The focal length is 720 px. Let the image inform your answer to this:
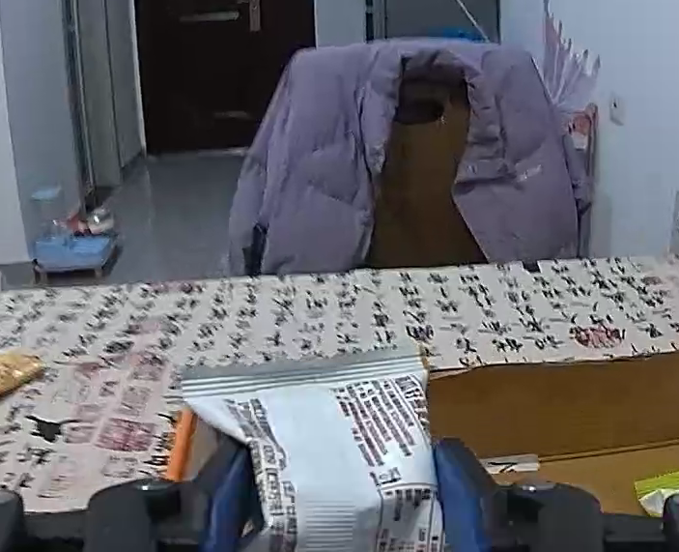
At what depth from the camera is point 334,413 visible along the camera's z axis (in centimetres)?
15.2

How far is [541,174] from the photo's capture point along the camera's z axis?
1195 millimetres

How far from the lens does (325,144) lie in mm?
1177

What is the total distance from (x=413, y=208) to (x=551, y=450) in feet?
2.82

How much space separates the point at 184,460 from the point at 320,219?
2.946 ft

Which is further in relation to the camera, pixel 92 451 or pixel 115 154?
pixel 115 154

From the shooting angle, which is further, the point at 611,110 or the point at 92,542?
the point at 611,110

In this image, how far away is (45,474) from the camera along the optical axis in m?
0.40

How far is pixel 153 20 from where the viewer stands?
4377 millimetres

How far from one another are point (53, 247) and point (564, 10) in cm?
207.1

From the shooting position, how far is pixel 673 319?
0.57 meters

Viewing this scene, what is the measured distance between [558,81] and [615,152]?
479 millimetres

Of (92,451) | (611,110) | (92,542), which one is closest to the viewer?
(92,542)

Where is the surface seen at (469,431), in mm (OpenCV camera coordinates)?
(72, 86, 392)

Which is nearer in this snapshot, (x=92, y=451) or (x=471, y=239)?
(x=92, y=451)

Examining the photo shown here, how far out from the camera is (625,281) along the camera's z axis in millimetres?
654

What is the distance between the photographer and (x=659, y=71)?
1605 millimetres

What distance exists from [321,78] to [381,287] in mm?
639

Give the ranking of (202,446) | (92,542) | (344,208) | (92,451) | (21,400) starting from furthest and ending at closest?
(344,208) > (21,400) > (92,451) > (202,446) > (92,542)

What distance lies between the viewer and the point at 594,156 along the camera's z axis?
203.9 cm

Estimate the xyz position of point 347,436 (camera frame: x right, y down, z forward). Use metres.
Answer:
(0.002, 0.033, 0.147)

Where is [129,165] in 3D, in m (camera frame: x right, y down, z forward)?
(-1.322, -0.694, 4.397)

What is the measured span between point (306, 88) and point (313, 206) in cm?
20.3
